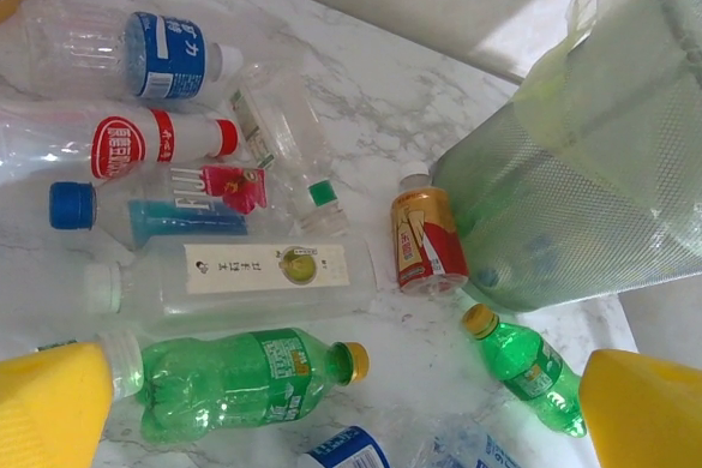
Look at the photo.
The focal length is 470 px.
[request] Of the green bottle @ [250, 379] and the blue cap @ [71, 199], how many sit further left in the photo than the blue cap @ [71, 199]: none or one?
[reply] none
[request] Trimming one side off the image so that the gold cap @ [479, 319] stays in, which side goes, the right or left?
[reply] left
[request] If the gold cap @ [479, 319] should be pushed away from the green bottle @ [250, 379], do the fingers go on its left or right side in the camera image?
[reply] left
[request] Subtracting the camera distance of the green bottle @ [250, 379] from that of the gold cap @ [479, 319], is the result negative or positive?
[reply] positive
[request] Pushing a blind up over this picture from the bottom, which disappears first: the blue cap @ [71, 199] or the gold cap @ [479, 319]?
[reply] the gold cap
